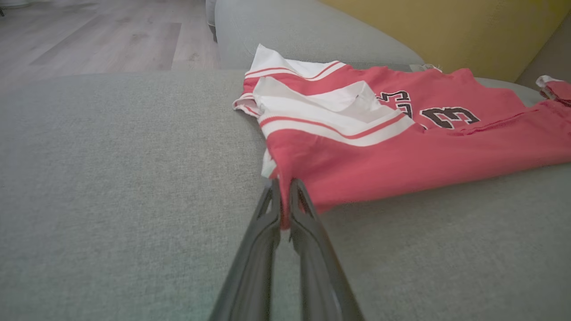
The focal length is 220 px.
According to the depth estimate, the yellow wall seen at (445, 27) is 24 inches from the camera.
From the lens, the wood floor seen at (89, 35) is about 56 inches away.
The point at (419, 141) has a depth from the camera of 7 inches.
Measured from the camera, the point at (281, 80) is 10 inches away.
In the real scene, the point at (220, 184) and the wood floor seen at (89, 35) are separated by 81 inches, point to point.
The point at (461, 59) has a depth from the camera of 23 inches.
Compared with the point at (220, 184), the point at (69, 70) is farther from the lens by 35 inches.
